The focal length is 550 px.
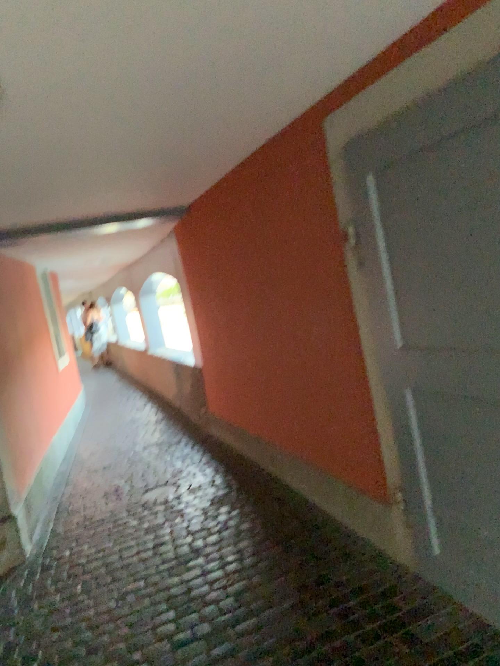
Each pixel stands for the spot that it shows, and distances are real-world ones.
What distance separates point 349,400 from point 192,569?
1179 mm

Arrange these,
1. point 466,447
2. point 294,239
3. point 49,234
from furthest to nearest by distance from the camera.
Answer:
point 49,234, point 294,239, point 466,447

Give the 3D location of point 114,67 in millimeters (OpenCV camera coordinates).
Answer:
(-394, -759, 1625)

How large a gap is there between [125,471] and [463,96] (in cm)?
385

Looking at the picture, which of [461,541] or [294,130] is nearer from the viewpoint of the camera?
[461,541]

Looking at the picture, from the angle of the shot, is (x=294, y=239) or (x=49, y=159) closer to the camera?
(x=49, y=159)

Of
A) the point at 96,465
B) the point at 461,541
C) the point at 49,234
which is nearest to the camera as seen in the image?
the point at 461,541

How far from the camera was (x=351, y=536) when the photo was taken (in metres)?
2.86

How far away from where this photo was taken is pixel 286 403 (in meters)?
3.41

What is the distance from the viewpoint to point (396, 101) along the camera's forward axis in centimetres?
193

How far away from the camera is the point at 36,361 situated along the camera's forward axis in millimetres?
4875

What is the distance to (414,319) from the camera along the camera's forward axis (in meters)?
2.06

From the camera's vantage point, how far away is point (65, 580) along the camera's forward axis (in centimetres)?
296

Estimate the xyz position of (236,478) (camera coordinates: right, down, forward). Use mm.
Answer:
(-84, 1091, 3938)

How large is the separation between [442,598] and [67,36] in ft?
7.69

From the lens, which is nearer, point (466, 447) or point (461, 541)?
point (466, 447)

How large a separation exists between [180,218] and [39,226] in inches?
48.1

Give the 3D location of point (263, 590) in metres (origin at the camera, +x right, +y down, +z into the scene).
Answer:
(0.07, 1.21, 2.53)

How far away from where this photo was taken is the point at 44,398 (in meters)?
4.84

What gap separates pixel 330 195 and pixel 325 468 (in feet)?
5.03

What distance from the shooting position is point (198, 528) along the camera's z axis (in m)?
3.27

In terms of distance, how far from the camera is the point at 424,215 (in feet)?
6.23

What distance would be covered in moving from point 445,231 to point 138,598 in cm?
218
